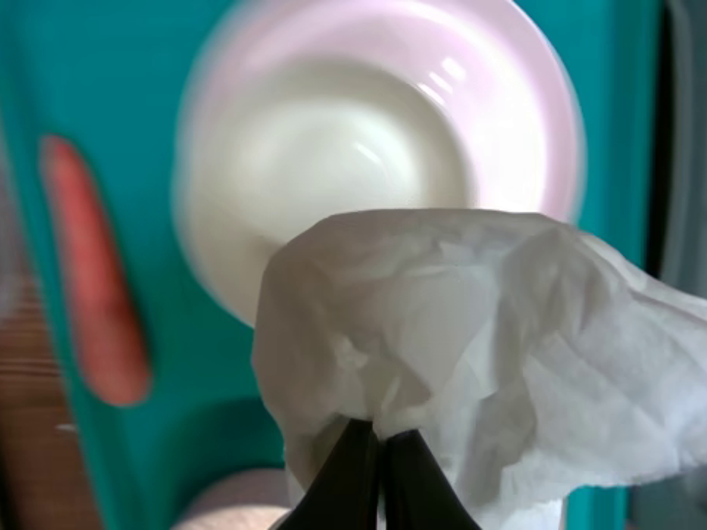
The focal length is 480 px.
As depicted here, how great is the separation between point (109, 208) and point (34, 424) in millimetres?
130

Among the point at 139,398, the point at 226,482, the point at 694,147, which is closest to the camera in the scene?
the point at 694,147

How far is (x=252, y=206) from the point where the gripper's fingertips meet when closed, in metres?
0.163

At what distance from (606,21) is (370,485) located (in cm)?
25.2

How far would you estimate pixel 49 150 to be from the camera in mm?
224

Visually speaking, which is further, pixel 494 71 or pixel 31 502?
pixel 31 502

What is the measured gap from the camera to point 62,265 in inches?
9.20

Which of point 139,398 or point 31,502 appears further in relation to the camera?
point 31,502

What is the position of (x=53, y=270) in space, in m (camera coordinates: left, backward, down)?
(0.142, -0.235, 0.002)

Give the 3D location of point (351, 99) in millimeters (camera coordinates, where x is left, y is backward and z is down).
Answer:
(1, -223, -77)

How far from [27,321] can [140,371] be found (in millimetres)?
69

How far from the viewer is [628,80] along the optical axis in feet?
0.747

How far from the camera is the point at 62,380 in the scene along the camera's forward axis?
26.4cm

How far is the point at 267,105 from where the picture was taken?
221mm

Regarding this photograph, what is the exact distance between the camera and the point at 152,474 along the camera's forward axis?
0.910 feet

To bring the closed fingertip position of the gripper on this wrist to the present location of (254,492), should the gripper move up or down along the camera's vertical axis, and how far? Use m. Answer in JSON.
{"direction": "down", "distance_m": 0.082}

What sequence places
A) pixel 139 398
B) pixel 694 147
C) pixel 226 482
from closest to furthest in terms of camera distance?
pixel 694 147
pixel 139 398
pixel 226 482

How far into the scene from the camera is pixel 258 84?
0.710ft

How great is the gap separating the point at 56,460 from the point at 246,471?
10.5cm

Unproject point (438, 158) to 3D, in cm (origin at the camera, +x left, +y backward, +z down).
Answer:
(-4.2, -23.4, -5.3)

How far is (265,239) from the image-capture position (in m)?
0.239

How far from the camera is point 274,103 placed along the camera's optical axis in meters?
0.221

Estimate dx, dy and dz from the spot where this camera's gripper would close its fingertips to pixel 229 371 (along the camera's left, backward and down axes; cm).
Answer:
(7.2, -16.9, 2.4)

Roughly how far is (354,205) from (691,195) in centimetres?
15.9

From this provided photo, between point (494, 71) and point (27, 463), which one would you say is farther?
point (27, 463)

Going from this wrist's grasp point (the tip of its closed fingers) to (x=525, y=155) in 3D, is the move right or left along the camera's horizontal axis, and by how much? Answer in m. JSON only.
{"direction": "right", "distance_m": 0.081}
